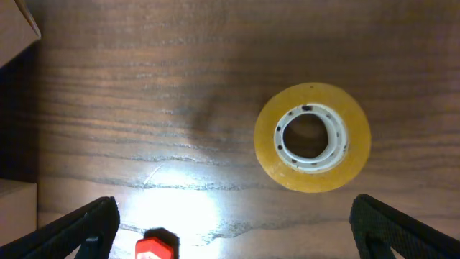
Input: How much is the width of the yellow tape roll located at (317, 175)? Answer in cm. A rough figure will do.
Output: 6 centimetres
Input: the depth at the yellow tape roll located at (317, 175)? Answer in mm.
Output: 117 millimetres
